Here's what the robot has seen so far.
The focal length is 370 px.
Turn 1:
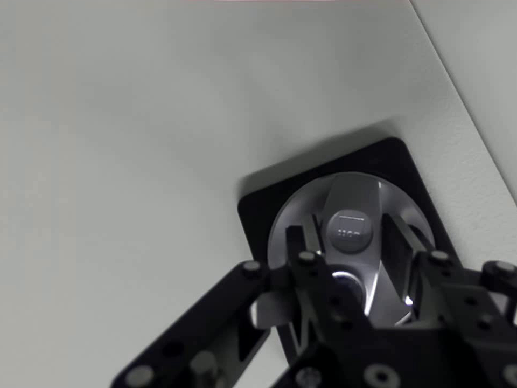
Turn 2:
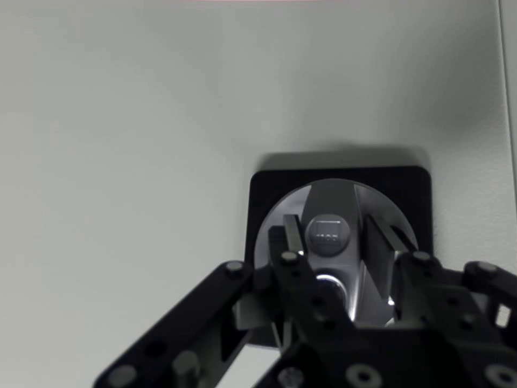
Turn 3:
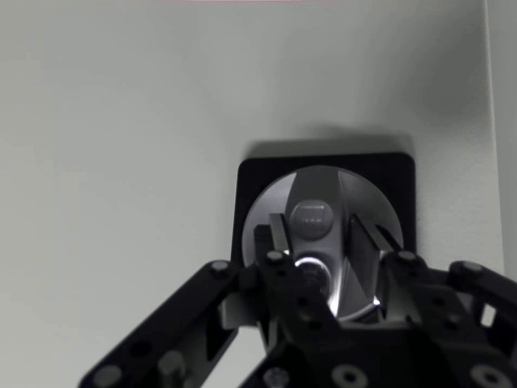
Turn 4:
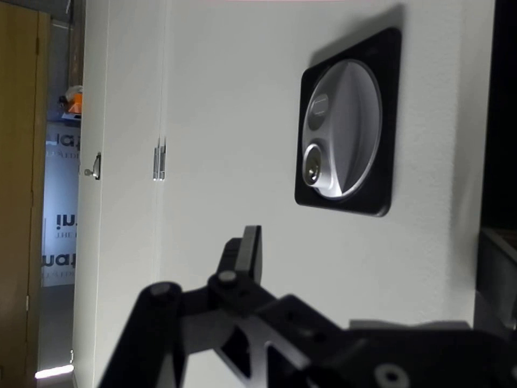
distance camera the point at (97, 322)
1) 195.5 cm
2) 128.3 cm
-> 2) 128.3 cm
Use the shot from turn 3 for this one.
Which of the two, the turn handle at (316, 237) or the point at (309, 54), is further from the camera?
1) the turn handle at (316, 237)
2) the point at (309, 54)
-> 2) the point at (309, 54)
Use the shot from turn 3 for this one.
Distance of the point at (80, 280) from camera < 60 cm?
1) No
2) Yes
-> 2) Yes
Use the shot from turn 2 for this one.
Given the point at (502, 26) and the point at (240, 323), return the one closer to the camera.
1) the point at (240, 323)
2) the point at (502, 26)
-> 1) the point at (240, 323)
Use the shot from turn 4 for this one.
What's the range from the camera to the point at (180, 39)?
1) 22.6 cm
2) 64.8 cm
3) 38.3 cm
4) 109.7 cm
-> 2) 64.8 cm
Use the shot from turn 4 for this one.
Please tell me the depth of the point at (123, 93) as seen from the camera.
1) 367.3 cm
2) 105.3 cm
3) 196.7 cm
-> 2) 105.3 cm
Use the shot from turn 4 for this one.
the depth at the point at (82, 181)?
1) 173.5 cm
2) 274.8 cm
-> 1) 173.5 cm
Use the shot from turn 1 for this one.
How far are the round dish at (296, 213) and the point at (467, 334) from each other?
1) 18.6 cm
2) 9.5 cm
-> 2) 9.5 cm
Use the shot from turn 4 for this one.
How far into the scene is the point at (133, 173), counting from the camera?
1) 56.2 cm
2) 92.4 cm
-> 2) 92.4 cm
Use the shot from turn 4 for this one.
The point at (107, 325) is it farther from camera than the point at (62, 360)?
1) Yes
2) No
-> 2) No
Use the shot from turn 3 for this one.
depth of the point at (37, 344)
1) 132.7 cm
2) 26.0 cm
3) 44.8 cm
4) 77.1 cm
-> 2) 26.0 cm
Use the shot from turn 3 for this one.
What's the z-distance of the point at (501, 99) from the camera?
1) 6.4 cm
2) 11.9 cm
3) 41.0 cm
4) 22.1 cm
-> 4) 22.1 cm
